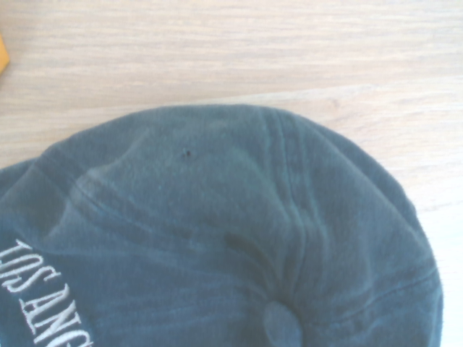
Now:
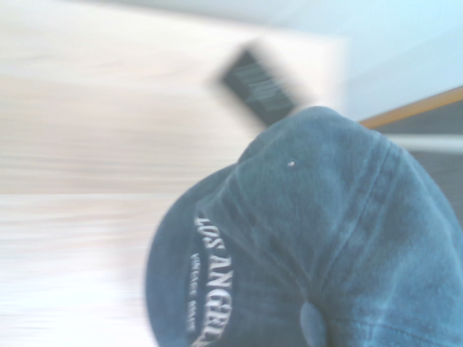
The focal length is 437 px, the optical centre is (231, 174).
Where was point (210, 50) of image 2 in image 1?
out of view
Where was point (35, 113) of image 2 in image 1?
out of view
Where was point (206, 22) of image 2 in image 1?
out of view
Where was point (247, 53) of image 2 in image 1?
out of view
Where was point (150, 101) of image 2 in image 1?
out of view
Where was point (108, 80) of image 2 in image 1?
out of view
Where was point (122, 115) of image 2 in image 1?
out of view
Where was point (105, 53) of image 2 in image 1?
out of view
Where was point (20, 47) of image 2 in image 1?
out of view
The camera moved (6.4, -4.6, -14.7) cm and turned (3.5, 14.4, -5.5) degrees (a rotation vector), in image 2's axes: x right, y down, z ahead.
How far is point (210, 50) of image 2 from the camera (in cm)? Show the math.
Match in image 1: out of view, so can't triangulate
Estimated depth ~ 43.3 cm
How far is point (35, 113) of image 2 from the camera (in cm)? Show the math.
Match in image 1: out of view, so can't triangulate
Estimated depth ~ 37.0 cm
